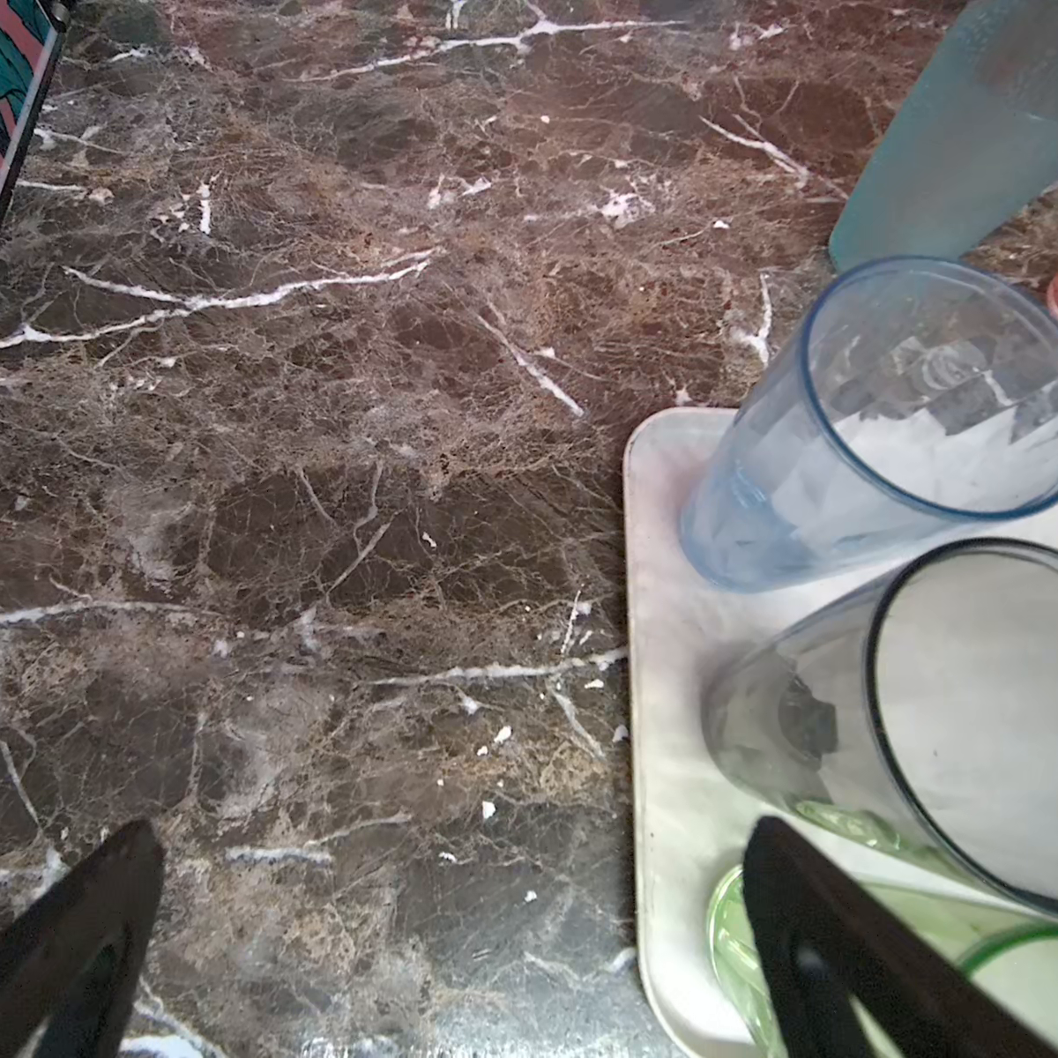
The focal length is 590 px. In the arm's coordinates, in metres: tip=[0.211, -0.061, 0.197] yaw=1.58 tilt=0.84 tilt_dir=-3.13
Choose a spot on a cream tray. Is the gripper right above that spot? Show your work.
Cream tray: at (660, 549)
Spot straight below the gripper: (441, 793)
Error right in the image ≈ 0.113 m
Error up in the image ≈ 0.106 m
Image right, in the arm's axes = (cos(yaw), sin(yaw)) = (cos(1.58), sin(1.58)) = (-0.009, 1.000)
Image up, in the arm's axes = (-sin(yaw), cos(yaw)) = (-1.000, -0.009)
Move = error right × image right + error up × image up = 0.113 × (-0.009, 1.000) + 0.106 × (-1.000, -0.009) = (-0.107, 0.112) m
Goal = tip + move = (0.211, -0.061) + (-0.107, 0.112) = (0.104, 0.051) m
Distance to move = √((-0.107)² + 0.112²) = 0.155 m
Lined up (within 0.02 m)? 0.155 ≥ 0.02, so no
